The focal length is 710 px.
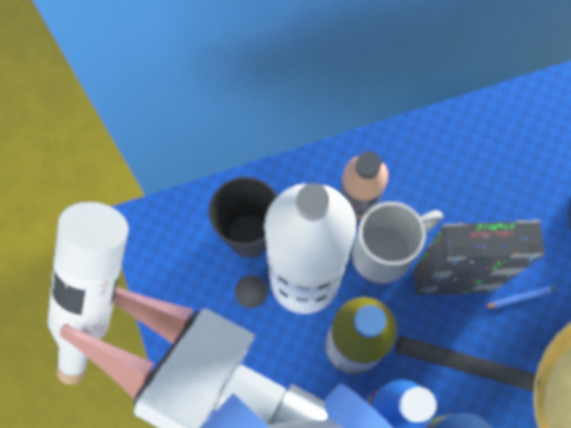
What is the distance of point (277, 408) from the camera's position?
2.144ft

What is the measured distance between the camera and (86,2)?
3.386 feet

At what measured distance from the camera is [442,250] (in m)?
0.75

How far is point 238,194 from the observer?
34.75 inches

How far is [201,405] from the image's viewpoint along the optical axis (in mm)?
643

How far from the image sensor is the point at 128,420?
5.520 feet

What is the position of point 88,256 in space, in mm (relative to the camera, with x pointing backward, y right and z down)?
(-609, -171, 37)

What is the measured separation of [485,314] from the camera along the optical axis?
2.961 feet

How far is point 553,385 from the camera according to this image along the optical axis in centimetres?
87.1

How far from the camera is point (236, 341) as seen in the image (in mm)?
711
